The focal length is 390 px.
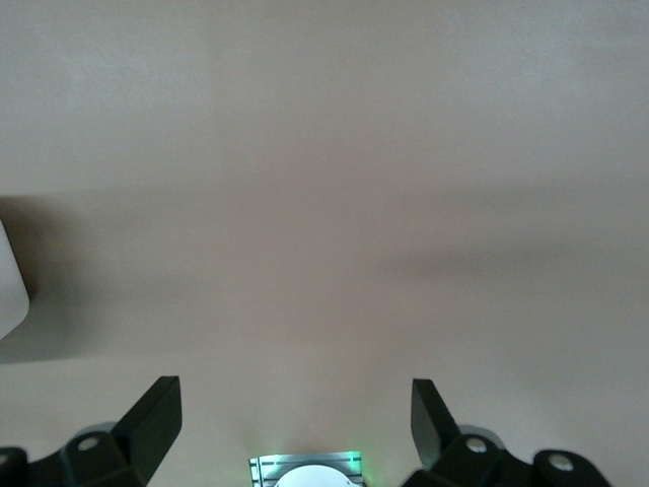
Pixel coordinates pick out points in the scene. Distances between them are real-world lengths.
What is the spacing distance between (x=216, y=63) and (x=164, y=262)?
0.918 ft

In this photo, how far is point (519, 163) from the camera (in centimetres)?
53.0

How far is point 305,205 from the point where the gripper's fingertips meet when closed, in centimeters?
39.6

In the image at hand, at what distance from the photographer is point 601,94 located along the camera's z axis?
19.85 inches

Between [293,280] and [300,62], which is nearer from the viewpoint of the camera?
[300,62]

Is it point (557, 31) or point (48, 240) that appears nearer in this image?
point (557, 31)

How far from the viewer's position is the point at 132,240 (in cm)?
55.3

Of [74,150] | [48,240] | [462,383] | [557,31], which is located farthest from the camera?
[462,383]

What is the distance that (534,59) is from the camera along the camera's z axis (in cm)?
48.9

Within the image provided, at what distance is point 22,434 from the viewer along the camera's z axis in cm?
65.6

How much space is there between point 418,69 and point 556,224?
295 mm

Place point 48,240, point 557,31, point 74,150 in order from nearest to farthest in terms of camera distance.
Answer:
1. point 557,31
2. point 74,150
3. point 48,240

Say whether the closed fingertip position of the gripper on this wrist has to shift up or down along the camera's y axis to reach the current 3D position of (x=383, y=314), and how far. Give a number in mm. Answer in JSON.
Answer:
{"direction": "down", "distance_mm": 45}

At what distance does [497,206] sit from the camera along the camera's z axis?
1.801 feet

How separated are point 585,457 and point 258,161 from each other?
0.77 metres

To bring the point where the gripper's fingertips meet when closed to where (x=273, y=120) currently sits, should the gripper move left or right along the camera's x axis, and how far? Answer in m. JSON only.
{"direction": "left", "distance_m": 0.059}

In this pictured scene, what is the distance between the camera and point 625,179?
54.0 cm

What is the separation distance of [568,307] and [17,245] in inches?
32.26

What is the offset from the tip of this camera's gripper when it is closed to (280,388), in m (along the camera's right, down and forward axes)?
(-0.065, 0.173, 0.474)

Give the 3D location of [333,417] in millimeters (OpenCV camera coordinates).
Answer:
(10, 290, 659)

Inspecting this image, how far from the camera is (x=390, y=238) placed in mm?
560

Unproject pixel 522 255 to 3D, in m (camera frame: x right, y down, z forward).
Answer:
(0.287, 0.015, 0.573)

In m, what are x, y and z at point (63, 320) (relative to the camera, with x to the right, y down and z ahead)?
(-0.401, 0.114, 0.591)

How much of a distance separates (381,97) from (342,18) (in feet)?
0.34

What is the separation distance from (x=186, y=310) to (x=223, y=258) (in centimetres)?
10.6

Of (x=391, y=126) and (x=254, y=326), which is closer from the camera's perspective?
(x=391, y=126)

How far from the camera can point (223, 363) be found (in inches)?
24.43
